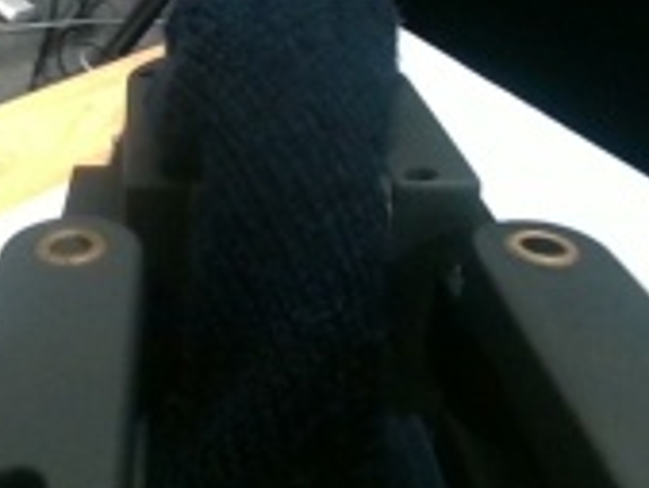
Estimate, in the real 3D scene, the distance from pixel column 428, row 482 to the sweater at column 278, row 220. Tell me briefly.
Straight line: 3.3cm.
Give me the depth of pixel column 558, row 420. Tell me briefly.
6.6cm.
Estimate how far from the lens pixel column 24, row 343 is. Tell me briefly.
Maybe 6.5cm.
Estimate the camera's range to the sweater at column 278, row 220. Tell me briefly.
About 8.4cm from the camera.
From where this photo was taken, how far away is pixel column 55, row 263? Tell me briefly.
About 7.6cm from the camera.
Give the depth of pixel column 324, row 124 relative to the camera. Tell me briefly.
8.6cm.
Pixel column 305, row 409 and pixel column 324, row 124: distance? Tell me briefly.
That's roughly 2.9cm.
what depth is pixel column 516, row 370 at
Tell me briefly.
Looks like 7.4cm.
